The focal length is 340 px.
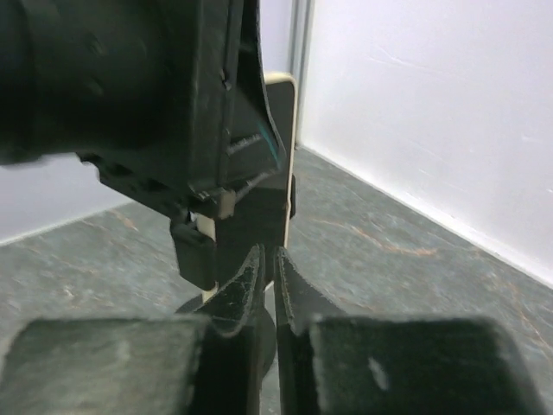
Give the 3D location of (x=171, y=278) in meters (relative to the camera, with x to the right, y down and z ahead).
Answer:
(-0.122, 0.083, 0.399)

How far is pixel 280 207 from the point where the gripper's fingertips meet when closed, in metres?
0.076

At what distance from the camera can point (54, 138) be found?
0.080 meters

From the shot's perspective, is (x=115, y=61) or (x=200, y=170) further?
(x=200, y=170)

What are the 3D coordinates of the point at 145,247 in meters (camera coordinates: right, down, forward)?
(-0.169, 0.051, 0.439)

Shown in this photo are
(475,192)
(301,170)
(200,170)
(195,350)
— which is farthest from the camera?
(301,170)

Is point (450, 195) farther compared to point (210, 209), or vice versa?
point (450, 195)

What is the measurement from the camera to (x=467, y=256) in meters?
0.460

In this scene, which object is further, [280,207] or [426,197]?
[426,197]

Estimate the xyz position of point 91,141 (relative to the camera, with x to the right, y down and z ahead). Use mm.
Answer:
(-49, -18, 89)

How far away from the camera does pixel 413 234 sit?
1.616ft

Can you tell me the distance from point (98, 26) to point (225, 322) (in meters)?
0.074

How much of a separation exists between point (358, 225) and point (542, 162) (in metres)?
0.241

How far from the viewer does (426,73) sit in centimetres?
49.2

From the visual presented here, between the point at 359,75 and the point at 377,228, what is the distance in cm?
27.3

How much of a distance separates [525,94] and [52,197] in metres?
0.667

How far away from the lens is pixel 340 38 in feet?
1.925

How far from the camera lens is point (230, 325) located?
0.070 metres

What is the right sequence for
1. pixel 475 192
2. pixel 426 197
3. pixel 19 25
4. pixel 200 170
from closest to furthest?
pixel 19 25, pixel 200 170, pixel 475 192, pixel 426 197

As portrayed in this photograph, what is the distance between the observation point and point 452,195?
520 millimetres

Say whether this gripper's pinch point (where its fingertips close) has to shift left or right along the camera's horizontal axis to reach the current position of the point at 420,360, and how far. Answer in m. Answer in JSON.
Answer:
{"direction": "right", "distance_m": 0.016}

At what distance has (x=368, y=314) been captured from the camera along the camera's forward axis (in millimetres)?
374

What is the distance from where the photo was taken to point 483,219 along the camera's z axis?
49.3cm

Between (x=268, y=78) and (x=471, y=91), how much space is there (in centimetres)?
40.0

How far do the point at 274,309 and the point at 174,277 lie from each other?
0.345m

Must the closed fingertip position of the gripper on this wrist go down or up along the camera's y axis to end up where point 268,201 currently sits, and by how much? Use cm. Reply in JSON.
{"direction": "up", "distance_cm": 2.5}

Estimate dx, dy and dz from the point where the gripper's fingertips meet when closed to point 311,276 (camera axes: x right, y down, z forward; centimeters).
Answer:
(4.7, 6.3, 26.7)
